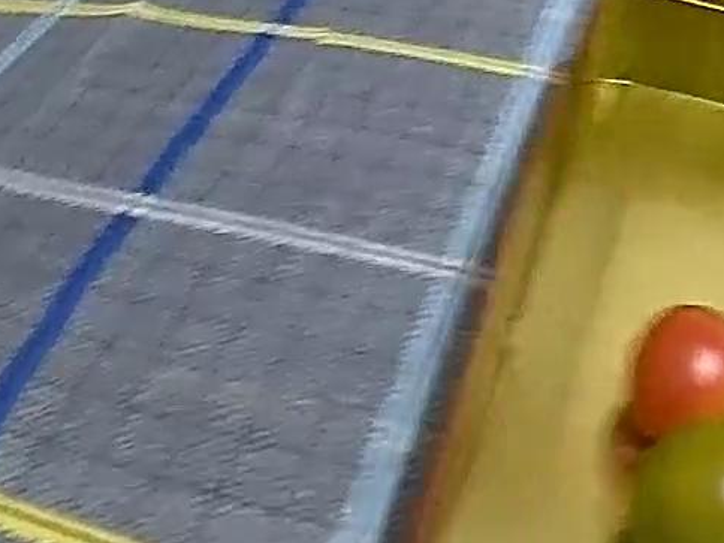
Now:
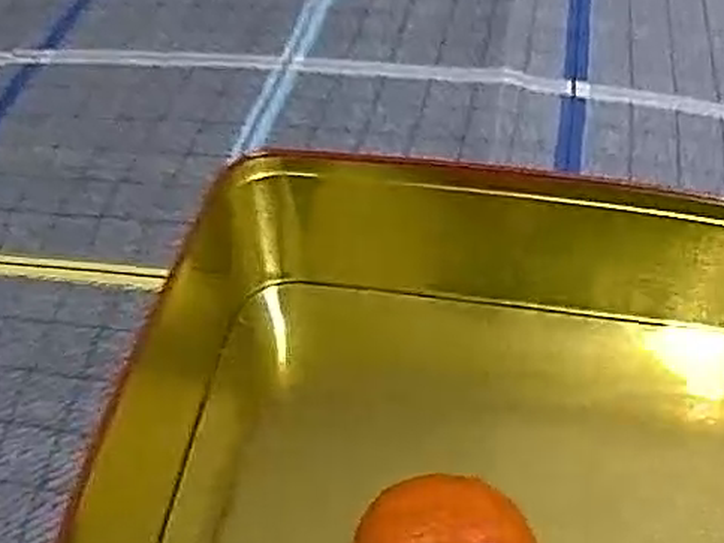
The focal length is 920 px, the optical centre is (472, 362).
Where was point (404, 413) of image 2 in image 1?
[709, 168]
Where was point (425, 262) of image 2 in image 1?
[723, 75]
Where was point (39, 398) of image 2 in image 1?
[426, 124]
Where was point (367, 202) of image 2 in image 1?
[696, 20]
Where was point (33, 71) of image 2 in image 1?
out of view
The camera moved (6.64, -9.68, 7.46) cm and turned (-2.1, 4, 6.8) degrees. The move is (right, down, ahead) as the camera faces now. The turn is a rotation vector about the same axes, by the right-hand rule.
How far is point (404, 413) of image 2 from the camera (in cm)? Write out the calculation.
Match in image 1: (709, 168)
Lens distortion: too large to triangulate
Depth by eye ≈ 22.6 cm
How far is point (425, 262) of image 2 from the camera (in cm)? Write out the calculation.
Match in image 1: (723, 75)
Lens distortion: too large to triangulate
Depth by eye ≈ 23.4 cm
